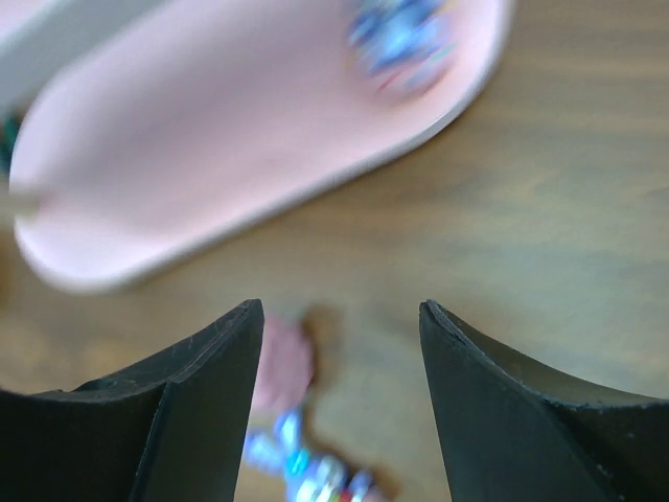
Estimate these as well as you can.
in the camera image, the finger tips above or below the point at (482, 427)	above
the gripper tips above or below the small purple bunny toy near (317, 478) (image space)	above
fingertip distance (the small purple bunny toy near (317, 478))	14 centimetres
